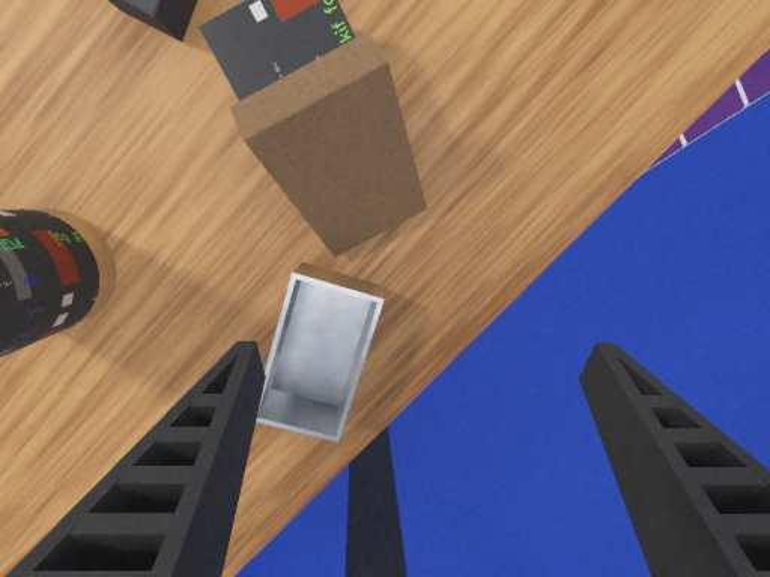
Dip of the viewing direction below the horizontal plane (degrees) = 78 deg
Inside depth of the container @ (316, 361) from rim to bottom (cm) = 3.2 centimetres
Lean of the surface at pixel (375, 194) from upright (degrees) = 37 deg
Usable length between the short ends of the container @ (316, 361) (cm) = 7.0 centimetres
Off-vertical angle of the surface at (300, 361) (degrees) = 90 deg
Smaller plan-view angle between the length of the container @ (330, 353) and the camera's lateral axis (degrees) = 73 deg
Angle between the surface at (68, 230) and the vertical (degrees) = 1 deg
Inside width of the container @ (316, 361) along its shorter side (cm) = 3.8 centimetres
